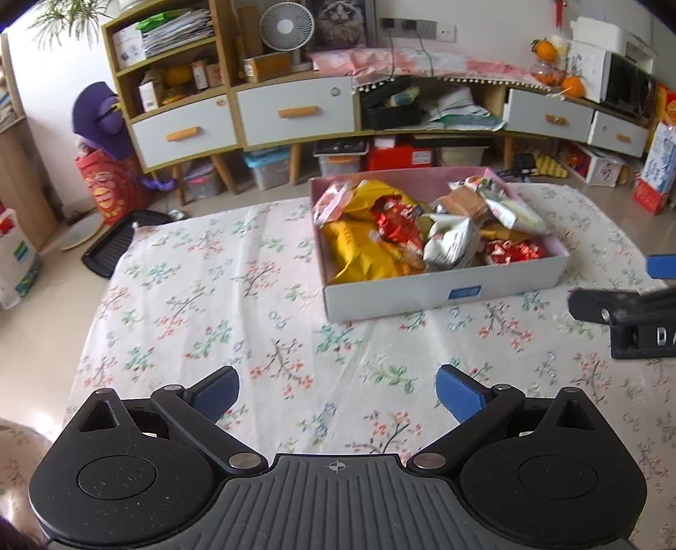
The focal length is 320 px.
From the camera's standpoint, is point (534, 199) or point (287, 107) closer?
point (534, 199)

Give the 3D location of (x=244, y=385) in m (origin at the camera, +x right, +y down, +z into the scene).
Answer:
(-0.079, 0.077, 0.249)

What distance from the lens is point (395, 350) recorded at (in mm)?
261

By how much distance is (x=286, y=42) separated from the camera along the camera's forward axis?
2.597ft

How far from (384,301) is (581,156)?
153.9cm

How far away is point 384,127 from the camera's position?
37.25 inches

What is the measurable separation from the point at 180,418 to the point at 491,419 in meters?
0.09

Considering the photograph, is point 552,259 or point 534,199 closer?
point 552,259

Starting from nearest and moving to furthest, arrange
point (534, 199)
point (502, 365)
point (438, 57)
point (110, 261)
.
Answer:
point (502, 365), point (534, 199), point (438, 57), point (110, 261)

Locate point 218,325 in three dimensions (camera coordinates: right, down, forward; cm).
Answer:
(-11.9, 3.2, 29.5)

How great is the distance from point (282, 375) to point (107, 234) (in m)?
1.18

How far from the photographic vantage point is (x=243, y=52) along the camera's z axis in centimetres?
79.7

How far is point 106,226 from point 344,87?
113.9 centimetres

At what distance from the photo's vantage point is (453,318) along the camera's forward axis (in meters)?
0.27

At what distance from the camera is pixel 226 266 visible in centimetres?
35.2

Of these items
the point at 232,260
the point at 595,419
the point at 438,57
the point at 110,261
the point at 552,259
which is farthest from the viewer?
the point at 110,261

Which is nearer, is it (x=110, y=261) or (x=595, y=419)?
(x=595, y=419)

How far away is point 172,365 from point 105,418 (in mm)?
215

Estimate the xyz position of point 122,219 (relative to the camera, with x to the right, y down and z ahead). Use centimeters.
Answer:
(-88.6, -29.7, 104.6)

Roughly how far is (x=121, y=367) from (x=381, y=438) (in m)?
0.26

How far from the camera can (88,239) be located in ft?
3.48

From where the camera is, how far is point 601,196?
1039mm

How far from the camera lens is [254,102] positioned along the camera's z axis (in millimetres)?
836
